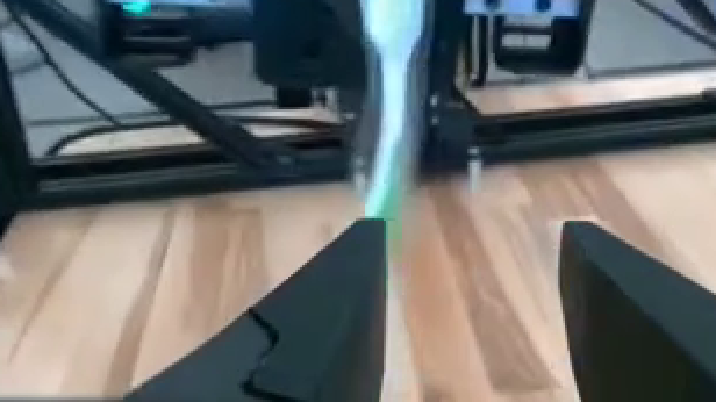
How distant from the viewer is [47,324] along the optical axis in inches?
21.86

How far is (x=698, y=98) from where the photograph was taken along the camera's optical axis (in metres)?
0.776

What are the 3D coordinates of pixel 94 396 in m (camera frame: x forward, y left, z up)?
(0.490, 0.162, -0.119)

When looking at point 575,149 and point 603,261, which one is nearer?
point 603,261

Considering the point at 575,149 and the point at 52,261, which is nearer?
the point at 52,261

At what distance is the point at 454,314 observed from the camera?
1.735 ft

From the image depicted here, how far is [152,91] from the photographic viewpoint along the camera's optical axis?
25.50 inches

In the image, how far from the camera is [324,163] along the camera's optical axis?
70.3 centimetres

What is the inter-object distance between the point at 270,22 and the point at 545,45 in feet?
0.349

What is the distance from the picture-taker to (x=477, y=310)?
1.745 ft

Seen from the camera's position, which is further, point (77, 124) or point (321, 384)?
point (77, 124)

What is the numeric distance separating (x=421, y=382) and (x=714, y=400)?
42.4 centimetres

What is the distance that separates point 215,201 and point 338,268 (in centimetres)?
61.6

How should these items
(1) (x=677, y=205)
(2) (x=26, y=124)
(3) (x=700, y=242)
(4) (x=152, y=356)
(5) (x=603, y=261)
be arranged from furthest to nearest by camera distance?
1. (2) (x=26, y=124)
2. (1) (x=677, y=205)
3. (3) (x=700, y=242)
4. (4) (x=152, y=356)
5. (5) (x=603, y=261)

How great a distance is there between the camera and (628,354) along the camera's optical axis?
81mm

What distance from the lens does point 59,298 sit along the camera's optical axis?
579 millimetres

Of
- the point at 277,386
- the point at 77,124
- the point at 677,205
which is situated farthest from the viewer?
the point at 77,124

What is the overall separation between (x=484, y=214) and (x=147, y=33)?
1.372 ft

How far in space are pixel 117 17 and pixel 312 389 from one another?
228 mm

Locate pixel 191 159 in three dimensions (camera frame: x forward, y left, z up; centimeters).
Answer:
(73.2, 15.8, 4.1)

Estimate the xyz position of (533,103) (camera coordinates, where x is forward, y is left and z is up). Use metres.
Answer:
(0.799, -0.189, 0.105)

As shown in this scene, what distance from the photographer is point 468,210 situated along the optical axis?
2.121 ft

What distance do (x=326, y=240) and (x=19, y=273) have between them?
9.44 inches
